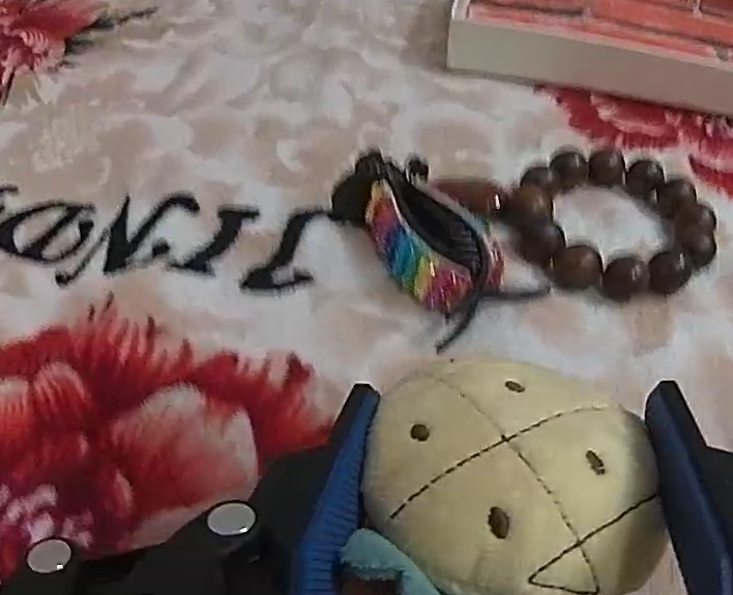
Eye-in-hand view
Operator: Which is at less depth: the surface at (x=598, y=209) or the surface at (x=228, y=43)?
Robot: the surface at (x=598, y=209)
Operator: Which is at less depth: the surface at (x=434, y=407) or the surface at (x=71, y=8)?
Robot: the surface at (x=434, y=407)
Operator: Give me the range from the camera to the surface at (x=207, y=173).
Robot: 29.0 centimeters
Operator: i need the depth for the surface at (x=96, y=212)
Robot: 27.1 centimeters
